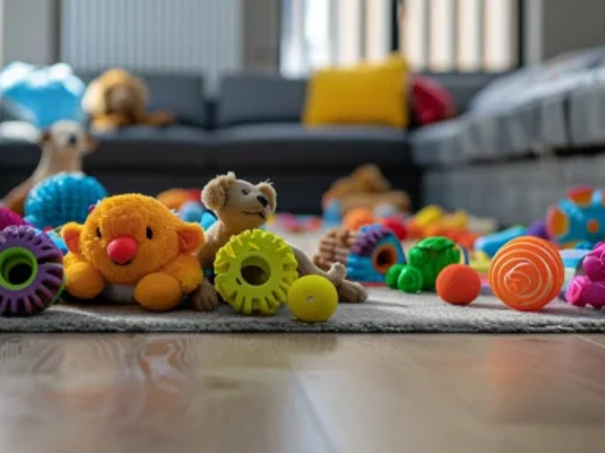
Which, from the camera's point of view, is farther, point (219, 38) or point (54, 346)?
point (219, 38)

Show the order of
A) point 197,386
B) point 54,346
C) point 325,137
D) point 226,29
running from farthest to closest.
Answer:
point 226,29 > point 325,137 > point 54,346 > point 197,386

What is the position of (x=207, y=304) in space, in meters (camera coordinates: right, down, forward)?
(-0.13, 0.11, 1.35)

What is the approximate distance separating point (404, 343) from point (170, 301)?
365mm

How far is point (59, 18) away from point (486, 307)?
5.03 meters

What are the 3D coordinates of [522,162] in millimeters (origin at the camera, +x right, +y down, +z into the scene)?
(678, -197, 3136)

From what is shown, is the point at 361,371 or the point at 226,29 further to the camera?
the point at 226,29

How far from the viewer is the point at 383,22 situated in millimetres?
6180

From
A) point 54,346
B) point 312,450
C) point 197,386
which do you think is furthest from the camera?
point 54,346

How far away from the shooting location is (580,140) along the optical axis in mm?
2576

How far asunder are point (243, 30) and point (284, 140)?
1977 mm

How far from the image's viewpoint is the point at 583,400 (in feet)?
2.72

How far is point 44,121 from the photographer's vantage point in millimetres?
4500

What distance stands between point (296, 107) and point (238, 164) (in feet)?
2.40

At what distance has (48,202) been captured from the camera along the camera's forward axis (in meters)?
1.98

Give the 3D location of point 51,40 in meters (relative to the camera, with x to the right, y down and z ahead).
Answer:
(-1.48, -1.10, 5.85)

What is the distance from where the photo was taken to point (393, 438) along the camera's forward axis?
0.70 metres

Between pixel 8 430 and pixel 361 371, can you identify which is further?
pixel 361 371

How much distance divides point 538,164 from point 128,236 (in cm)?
189

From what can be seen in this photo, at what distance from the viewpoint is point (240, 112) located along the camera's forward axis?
4827mm

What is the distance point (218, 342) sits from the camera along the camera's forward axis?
1096 mm

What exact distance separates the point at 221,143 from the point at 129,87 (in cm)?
55

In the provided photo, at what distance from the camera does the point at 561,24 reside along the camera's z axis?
19.8 feet
